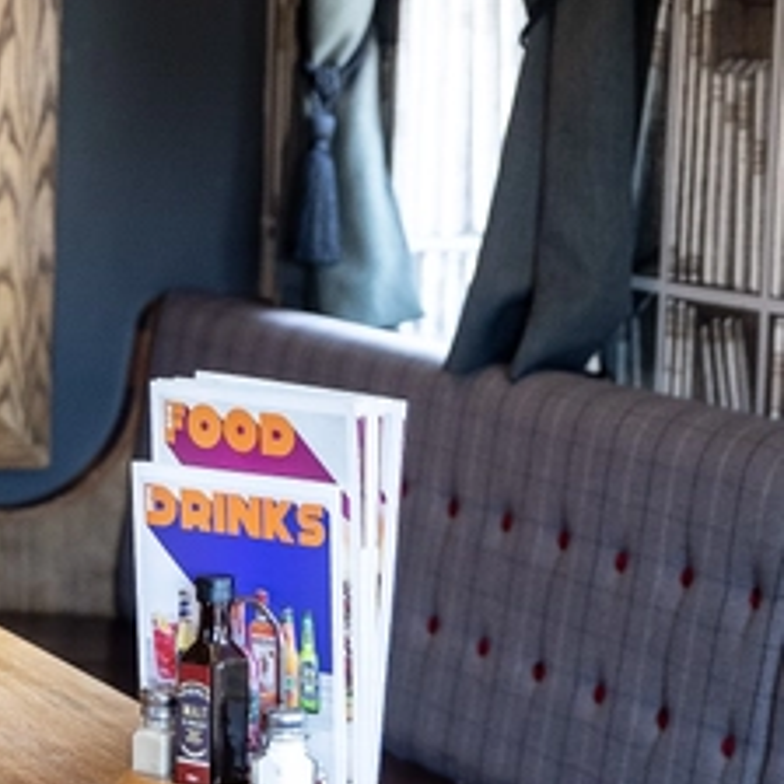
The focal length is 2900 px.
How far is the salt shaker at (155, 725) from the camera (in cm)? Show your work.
Opposite edges: (156, 682), (150, 778)
True size ≈ 8.4 cm
Size in pixels = √((156 − 150)² + (778 − 682)²) = 96 px
Depth = focal length × true size / size in pixels = 2900 × 8.4 / 96 = 253.8 cm
